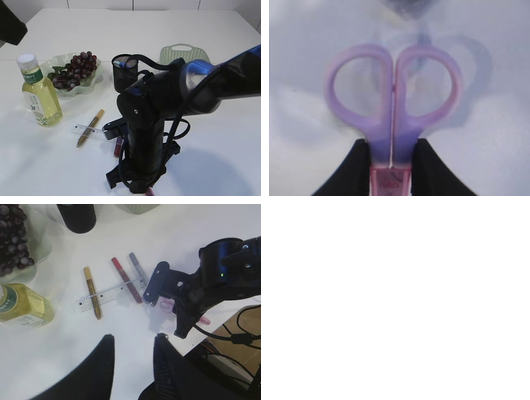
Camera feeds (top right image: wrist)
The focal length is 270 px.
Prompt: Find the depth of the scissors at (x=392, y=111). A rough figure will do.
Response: 11 cm.

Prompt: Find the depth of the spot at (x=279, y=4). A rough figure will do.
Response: 11 cm.

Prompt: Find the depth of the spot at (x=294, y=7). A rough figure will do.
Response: 11 cm.

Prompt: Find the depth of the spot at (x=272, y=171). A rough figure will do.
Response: 15 cm.

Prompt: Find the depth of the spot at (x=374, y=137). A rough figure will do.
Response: 11 cm.

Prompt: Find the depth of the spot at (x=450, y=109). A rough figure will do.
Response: 13 cm.

